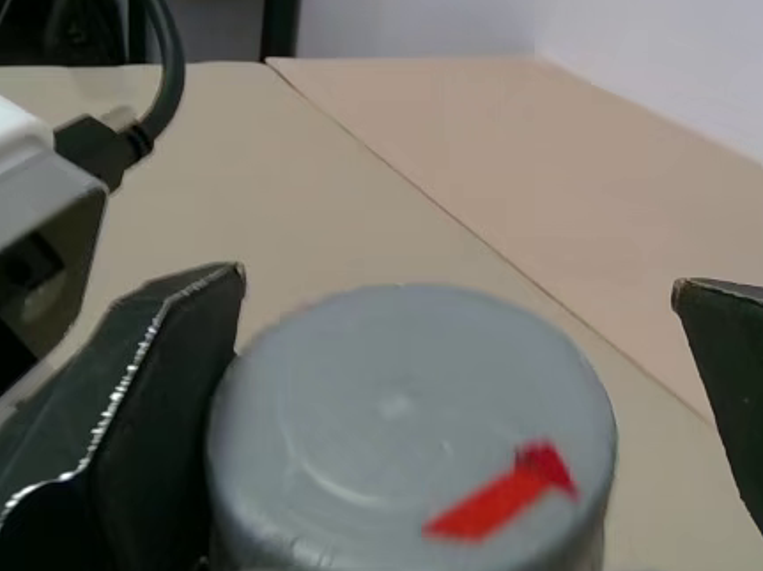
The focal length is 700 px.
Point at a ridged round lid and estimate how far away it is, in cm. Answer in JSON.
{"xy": [406, 446], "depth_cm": 6.9}
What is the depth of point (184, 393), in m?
0.073
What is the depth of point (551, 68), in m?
0.853
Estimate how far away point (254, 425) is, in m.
0.073
